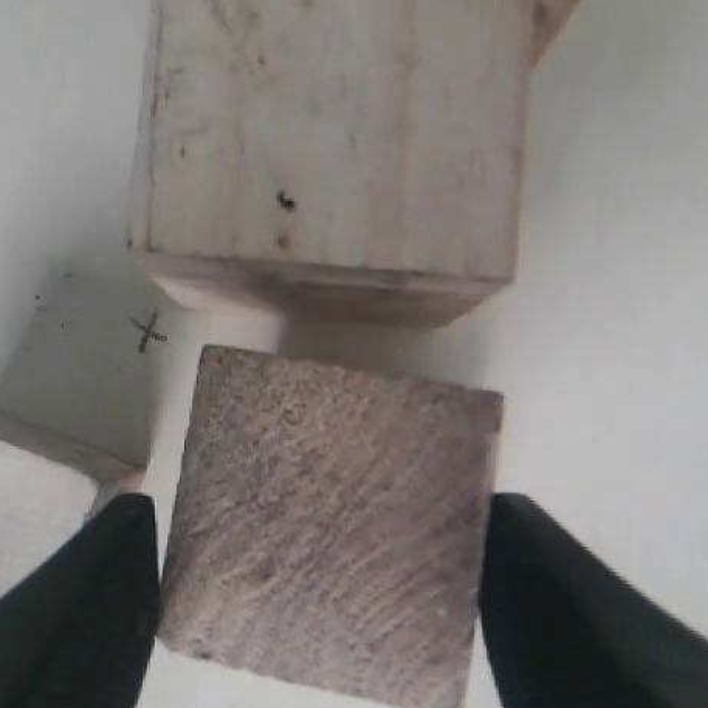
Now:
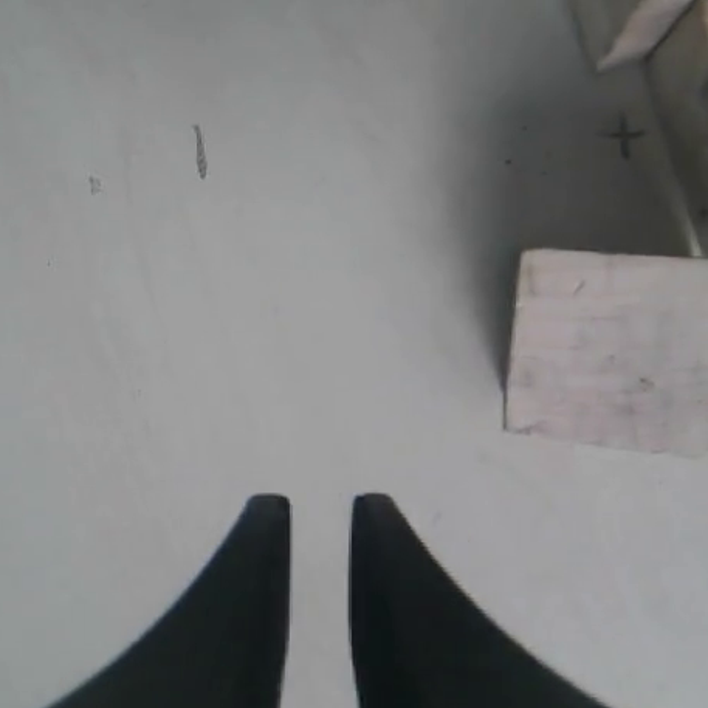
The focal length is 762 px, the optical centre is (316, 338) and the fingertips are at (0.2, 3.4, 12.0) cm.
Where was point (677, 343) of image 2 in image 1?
[11, 549]
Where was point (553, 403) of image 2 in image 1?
out of view
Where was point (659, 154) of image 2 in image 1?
[168, 365]
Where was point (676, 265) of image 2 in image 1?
[38, 465]
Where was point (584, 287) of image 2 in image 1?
out of view
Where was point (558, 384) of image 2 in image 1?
out of view
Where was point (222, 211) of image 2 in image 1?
out of view
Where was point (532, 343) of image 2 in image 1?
out of view
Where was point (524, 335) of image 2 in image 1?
out of view
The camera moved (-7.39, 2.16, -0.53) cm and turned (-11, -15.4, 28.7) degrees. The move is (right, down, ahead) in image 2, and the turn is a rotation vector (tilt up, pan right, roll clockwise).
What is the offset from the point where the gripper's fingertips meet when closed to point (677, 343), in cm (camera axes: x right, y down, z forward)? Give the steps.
In image 1: (11, 549)
Lens distortion: small
With the camera's turn undone = (11, 549) rotated by (11, 15.4, -28.7) degrees = (320, 457)
Shift in x = 320 − 677 = -357 px
Pixels from centre = 320 − 316 = 4 px
Depth = (focal length × move right − pixels from centre × move ahead) / shift = (762 × (-7.39) − 4 × (-0.53)) / (-357) = (-5631.18 − (-2.12)) / (-357) = -5629.06 / (-357) = 15.8 cm
Right of the camera = (x − centre x) × depth / focal length = (677 − 316) × 15.8 / 762 = 7.5 cm
Down from the camera = (y − centre y) × depth / focal length = (343 − 338) × 15.8 / 762 = 0.1 cm
From the fingertips = (right, down, depth) − fingertips = (7.5, 0.1, 15.8) − (0.2, 3.4, 12.0) = (7.3, -3.3, 3.8) cm
Between the fingers? no
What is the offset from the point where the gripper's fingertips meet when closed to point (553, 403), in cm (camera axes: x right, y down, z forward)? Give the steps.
In image 1: out of view, so can't triangulate
Estimated depth ≈ 15.6 cm
Right of the camera = (x − centre x) × depth / focal length = (553 − 316) × 15.6 / 762 = 4.9 cm
Down from the camera = (y − centre y) × depth / focal length = (403 − 338) × 15.6 / 762 = 1.3 cm
From the fingertips = (right, down, depth) − fingertips = (4.9, 1.3, 15.6) − (0.2, 3.4, 12.0) = (4.7, -2.1, 3.6) cm
Between the fingers? no
